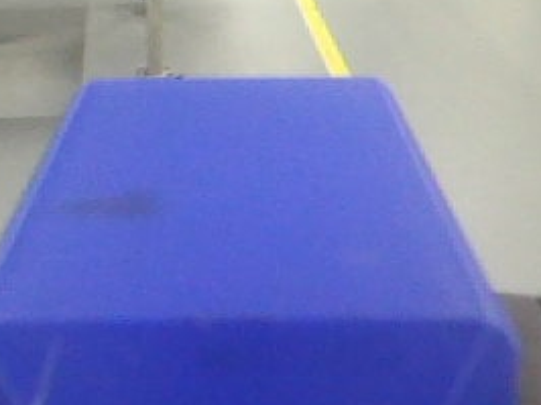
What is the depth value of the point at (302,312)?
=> 79 millimetres
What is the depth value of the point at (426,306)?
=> 80 millimetres
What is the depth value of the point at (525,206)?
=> 2124 millimetres
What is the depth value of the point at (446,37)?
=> 2902 millimetres
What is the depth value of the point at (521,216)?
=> 2092 millimetres
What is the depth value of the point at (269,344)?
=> 77 millimetres
